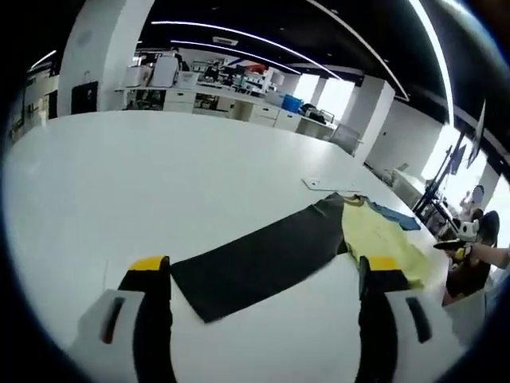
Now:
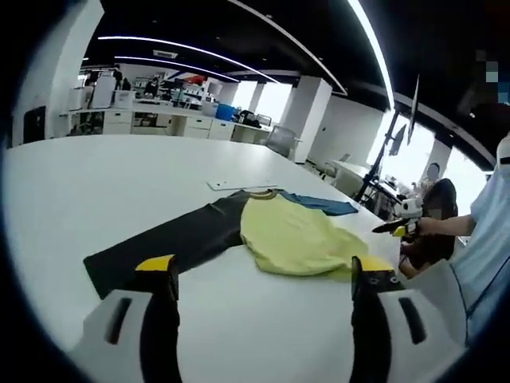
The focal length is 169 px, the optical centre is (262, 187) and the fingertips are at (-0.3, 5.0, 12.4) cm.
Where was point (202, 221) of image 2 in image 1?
[310, 224]
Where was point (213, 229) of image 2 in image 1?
[321, 233]
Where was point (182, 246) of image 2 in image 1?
[295, 249]
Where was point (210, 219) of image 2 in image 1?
[316, 222]
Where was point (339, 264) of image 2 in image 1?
[414, 280]
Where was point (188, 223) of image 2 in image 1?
[296, 225]
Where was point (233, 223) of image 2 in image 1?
[338, 228]
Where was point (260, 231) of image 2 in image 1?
[359, 240]
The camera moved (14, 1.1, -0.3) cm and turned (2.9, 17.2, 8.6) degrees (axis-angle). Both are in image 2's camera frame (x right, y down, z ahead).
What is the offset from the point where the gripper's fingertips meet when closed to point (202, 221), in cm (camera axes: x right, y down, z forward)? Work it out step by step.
Same point in image 1: (310, 224)
Lens distortion: too large to triangulate
Depth by eye ≈ 34.7 cm
Right of the camera ≈ -13.1 cm
Down from the camera ≈ 7.4 cm
Offset = (right, down, depth) - fingertips = (-13.1, 7.4, 34.7) - (-0.3, 5.0, 12.4) = (-12.8, 2.4, 22.3) cm
Would the fingertips close on that exact spot? no
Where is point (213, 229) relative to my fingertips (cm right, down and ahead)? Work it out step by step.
Same point in image 1: (321, 233)
Lens distortion: too large to triangulate
Depth by eye ≈ 33.7 cm
Right of the camera ≈ -10.5 cm
Down from the camera ≈ 8.8 cm
Offset = (right, down, depth) - fingertips = (-10.5, 8.8, 33.7) - (-0.3, 5.0, 12.4) = (-10.2, 3.8, 21.3) cm
Would the fingertips close on that exact spot? no
